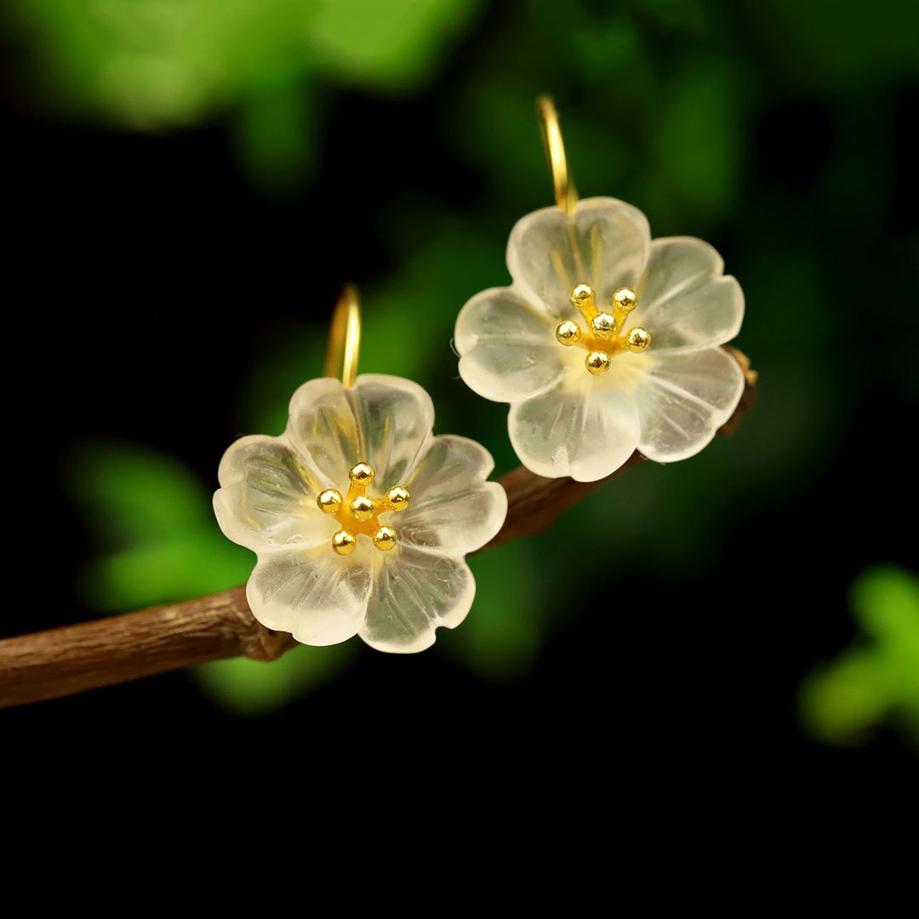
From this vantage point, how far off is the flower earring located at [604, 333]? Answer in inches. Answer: 3.9 in
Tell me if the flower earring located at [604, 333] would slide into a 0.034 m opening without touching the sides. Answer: yes
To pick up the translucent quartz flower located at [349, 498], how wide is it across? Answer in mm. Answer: 15 mm
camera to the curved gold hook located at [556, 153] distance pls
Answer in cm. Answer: 10.3 cm
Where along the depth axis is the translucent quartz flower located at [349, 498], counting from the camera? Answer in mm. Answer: 98 mm
